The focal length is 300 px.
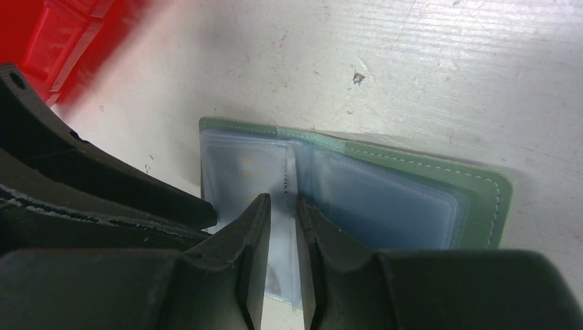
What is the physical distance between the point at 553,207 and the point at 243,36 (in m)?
0.146

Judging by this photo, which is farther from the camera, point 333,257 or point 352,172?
point 352,172

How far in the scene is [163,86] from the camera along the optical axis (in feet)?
0.682

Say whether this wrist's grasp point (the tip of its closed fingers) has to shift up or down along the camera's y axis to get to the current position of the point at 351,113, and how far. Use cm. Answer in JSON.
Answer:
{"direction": "up", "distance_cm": 4.0}

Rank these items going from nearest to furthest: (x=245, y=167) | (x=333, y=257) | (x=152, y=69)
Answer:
(x=333, y=257), (x=245, y=167), (x=152, y=69)

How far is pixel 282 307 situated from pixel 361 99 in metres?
0.137

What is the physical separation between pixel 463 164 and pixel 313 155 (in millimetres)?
61

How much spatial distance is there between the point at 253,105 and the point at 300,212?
66mm

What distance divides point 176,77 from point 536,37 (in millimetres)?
185

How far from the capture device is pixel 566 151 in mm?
88

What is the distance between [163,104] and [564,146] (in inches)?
8.51

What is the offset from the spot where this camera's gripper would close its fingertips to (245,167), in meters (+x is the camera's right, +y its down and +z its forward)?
(-0.020, -0.017, 0.012)

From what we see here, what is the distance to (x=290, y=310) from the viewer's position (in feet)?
0.595

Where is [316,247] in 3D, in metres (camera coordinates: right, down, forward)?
(0.008, 0.025, 0.090)

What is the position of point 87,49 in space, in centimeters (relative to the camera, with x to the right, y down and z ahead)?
(-18.4, -10.5, 26.9)

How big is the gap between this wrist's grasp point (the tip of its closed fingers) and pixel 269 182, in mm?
13

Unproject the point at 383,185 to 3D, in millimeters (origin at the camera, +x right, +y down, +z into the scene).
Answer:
(39, 9, 123)

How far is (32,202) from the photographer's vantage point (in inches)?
3.96

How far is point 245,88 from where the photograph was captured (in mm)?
161

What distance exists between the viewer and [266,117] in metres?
0.157

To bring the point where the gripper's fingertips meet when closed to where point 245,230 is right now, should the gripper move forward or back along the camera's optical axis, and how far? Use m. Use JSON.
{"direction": "back", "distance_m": 0.053}

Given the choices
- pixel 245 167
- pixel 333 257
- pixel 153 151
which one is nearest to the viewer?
pixel 333 257

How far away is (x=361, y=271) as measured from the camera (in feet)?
0.135

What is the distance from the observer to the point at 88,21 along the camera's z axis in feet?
0.608

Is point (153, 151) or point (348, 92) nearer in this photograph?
point (348, 92)

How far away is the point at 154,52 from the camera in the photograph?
20.5 cm
